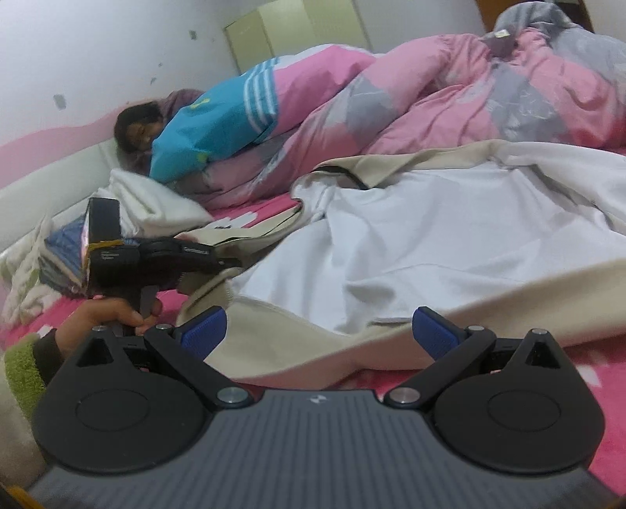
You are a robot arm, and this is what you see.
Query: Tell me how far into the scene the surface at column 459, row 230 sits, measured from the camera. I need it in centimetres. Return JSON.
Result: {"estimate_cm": 30.4}
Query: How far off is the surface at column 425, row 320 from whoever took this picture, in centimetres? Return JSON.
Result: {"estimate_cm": 11.4}
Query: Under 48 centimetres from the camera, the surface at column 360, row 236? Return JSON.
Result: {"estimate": true}
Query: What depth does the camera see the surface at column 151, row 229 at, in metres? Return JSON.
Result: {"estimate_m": 0.580}
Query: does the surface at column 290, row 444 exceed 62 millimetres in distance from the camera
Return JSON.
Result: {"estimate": false}
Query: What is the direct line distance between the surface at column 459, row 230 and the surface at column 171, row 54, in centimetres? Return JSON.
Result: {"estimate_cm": 224.0}
